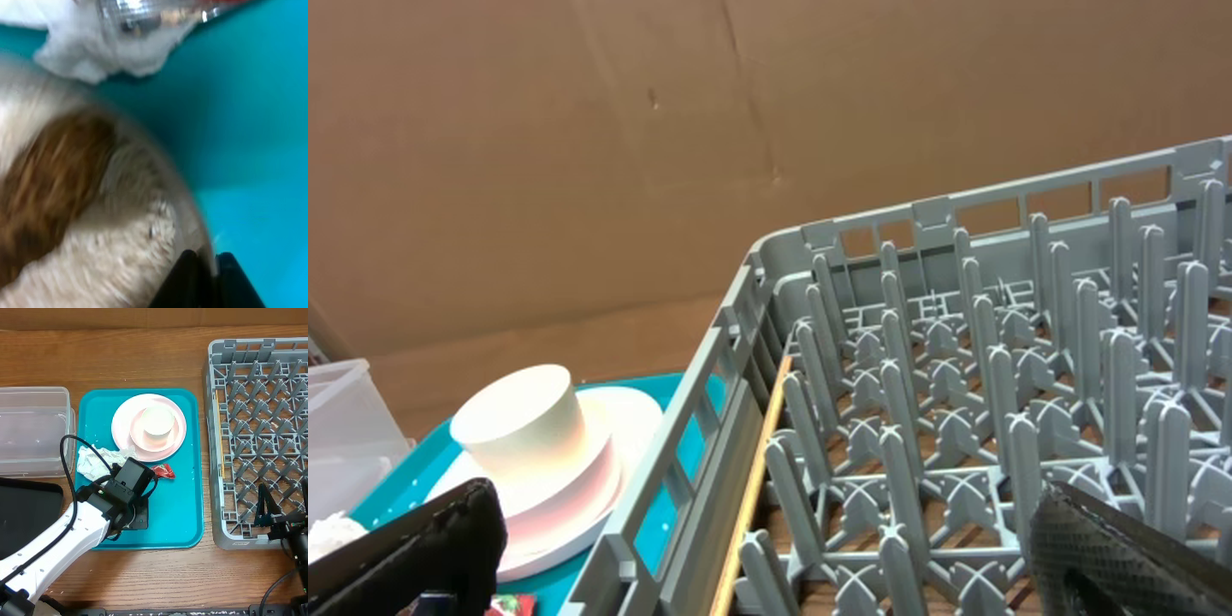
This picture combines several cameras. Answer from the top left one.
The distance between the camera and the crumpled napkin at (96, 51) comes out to 10 centimetres.
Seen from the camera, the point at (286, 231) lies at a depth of 12 centimetres.
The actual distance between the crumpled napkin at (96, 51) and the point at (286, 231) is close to 10 centimetres.
